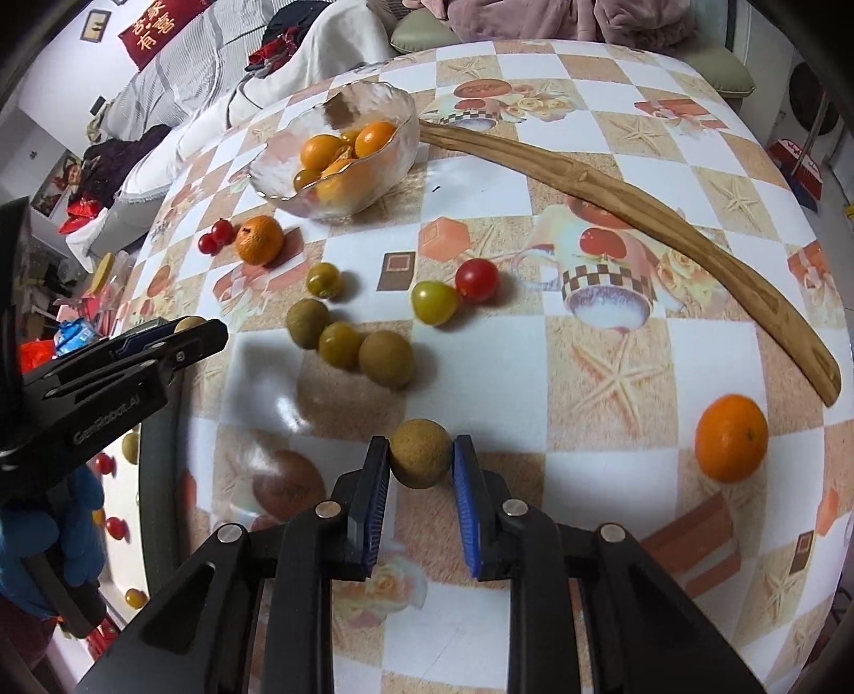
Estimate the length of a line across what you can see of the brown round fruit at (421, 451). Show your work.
True size ≈ 2.7 cm
Edge pixels: (421, 418), (421, 489)
Size in pixels = 489 − 418 = 71 px
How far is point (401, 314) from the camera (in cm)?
16.9
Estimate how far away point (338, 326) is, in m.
0.156
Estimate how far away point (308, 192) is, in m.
0.158
